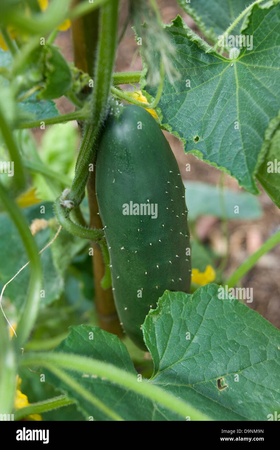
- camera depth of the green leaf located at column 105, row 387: 35 cm
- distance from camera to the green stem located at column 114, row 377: 32 cm
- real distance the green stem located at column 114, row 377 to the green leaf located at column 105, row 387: 3 cm
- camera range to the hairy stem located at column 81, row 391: 34 cm
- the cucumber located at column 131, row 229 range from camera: 38 cm
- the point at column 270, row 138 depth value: 36 cm
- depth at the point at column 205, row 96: 38 cm
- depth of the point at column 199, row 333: 39 cm
